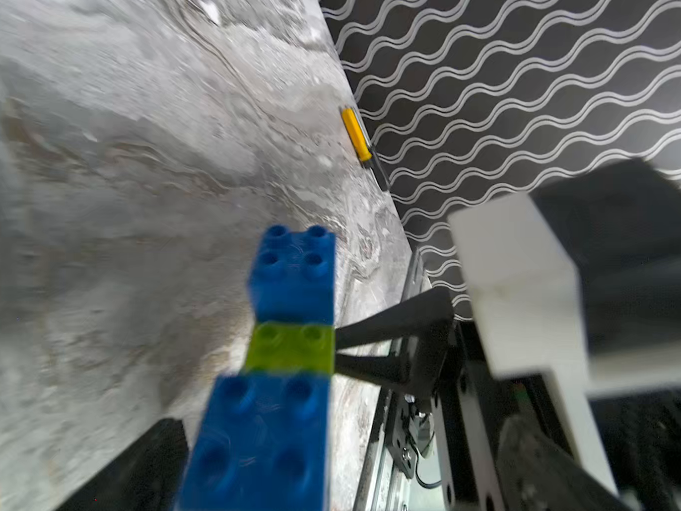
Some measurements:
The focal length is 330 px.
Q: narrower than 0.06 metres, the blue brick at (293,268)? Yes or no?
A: Yes
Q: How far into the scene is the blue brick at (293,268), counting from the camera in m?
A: 0.126 metres
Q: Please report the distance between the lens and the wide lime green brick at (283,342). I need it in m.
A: 0.120 metres
